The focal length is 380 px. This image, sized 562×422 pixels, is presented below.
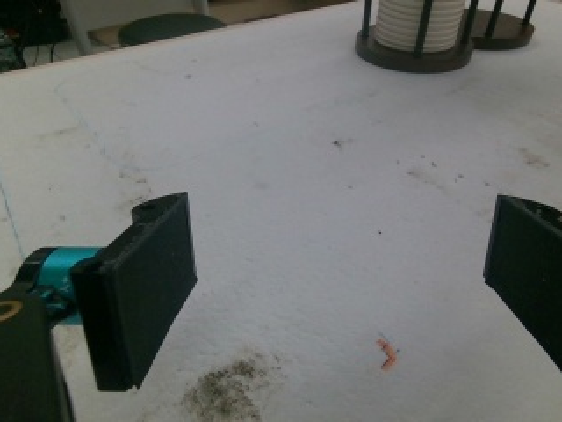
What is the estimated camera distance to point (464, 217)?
18.1cm

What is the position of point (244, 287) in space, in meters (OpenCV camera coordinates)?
(-0.014, 0.031, 0.155)

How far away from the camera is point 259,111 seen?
10.72 inches

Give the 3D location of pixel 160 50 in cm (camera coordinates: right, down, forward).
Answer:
(-11.6, -15.5, 37.5)

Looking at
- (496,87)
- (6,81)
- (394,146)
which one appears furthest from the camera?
(6,81)

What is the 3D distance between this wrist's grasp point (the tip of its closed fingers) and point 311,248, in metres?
0.06

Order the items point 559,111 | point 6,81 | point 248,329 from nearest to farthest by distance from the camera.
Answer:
point 248,329, point 559,111, point 6,81

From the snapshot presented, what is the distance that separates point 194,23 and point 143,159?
1.02m

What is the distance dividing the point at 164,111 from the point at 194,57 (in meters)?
0.11

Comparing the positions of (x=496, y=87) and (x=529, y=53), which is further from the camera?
(x=529, y=53)

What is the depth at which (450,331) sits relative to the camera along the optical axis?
0.444 ft

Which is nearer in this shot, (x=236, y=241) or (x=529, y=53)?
(x=236, y=241)

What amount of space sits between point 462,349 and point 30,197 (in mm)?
215

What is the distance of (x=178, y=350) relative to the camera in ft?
0.44

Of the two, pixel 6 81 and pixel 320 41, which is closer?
pixel 6 81

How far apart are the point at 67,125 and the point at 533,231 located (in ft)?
0.91

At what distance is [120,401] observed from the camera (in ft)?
0.40

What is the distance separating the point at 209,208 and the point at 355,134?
4.31 inches

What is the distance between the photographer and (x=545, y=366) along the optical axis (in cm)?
12.4

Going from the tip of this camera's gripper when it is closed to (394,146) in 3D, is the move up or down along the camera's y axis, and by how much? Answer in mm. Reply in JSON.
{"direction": "up", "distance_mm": 47}

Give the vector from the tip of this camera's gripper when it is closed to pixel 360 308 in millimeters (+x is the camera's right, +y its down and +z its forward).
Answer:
(14, 30, 32)

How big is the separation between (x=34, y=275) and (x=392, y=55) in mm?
316

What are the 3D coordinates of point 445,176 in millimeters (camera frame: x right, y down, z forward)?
(92, -19, 207)

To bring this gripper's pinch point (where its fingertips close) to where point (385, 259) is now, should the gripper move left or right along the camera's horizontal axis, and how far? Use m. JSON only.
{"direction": "right", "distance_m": 0.028}

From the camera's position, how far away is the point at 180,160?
227 millimetres

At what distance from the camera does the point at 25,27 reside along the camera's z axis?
172.8 centimetres

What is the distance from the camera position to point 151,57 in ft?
1.18
